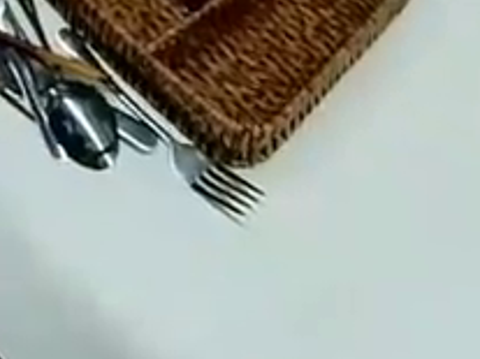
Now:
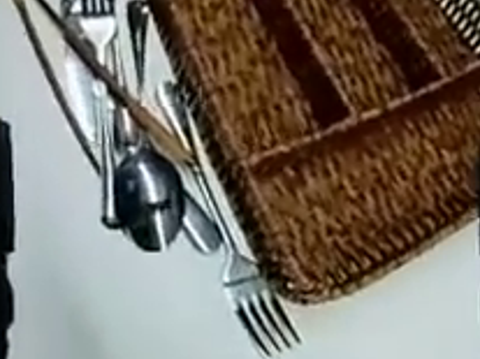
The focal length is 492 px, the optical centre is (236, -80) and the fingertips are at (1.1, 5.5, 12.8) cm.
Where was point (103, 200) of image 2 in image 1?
[46, 140]
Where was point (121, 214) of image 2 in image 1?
[66, 148]
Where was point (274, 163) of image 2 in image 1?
[173, 55]
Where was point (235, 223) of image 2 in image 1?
[161, 116]
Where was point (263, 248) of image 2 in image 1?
[193, 127]
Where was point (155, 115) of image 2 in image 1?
[61, 54]
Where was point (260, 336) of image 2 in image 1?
[226, 201]
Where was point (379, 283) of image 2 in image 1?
[305, 123]
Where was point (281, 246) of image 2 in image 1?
[209, 120]
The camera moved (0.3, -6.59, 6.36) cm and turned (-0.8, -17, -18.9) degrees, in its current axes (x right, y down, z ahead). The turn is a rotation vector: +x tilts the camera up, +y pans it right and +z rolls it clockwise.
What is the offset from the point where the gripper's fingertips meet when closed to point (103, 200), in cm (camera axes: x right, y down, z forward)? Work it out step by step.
In image 1: (46, 140)
Lens distortion: too large to triangulate
Depth by eye ≈ 26.4 cm
Right of the camera ≈ -8.4 cm
Down from the camera ≈ 17.6 cm
From the fingertips = (right, down, depth) - fingertips = (-8.4, 17.6, 26.4) - (1.1, 5.5, 12.8) = (-9.5, 12.1, 13.6) cm
Between the fingers? no
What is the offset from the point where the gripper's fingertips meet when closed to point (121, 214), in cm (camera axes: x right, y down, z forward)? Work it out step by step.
In image 1: (66, 148)
Lens distortion: too large to triangulate
Depth by eye ≈ 25.9 cm
Right of the camera ≈ -7.2 cm
Down from the camera ≈ 18.3 cm
From the fingertips = (right, down, depth) - fingertips = (-7.2, 18.3, 25.9) - (1.1, 5.5, 12.8) = (-8.3, 12.8, 13.1) cm
Between the fingers? no
